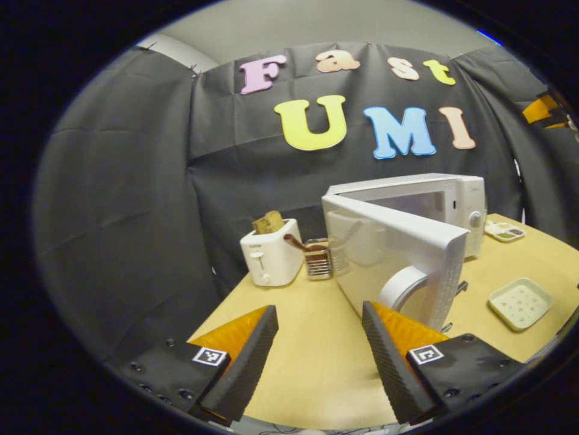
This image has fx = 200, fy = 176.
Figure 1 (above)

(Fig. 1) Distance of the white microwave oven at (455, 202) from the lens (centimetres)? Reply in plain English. The camera is 36.6 centimeters from the white microwave oven at (455, 202).
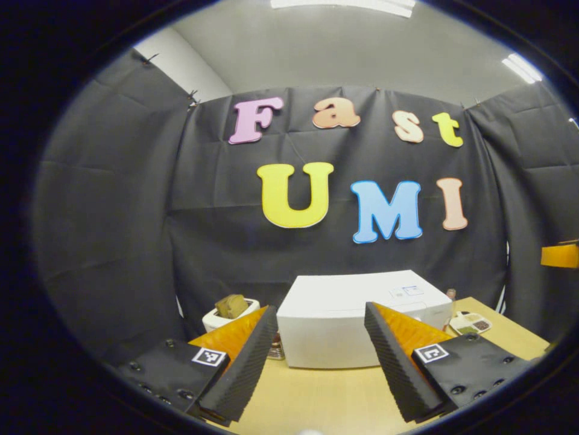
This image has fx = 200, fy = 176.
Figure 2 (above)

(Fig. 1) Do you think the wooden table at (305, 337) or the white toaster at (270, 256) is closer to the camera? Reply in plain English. the wooden table
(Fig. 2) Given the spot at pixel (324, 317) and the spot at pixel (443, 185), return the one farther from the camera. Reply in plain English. My answer is the spot at pixel (443, 185).
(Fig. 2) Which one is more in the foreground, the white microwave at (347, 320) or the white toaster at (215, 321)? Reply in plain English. The white microwave is nearer.
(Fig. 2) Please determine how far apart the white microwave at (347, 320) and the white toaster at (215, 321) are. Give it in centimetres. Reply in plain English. Around 39.4 centimeters.
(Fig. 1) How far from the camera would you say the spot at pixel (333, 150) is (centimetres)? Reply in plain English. Around 81.5 centimeters.
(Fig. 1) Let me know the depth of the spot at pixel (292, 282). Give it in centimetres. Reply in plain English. Roughly 55.3 centimeters.
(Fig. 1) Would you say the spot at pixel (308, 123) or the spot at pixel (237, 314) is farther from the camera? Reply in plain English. The farther one is the spot at pixel (308, 123).
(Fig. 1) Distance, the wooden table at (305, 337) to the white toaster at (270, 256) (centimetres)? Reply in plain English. It's about 26.4 centimeters.
